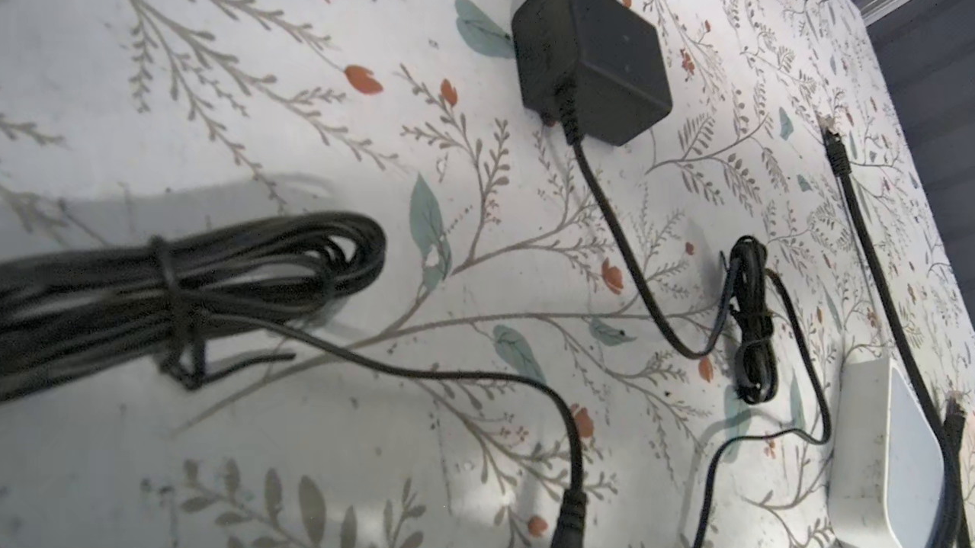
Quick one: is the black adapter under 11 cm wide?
Yep

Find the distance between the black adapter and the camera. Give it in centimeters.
15.4 cm

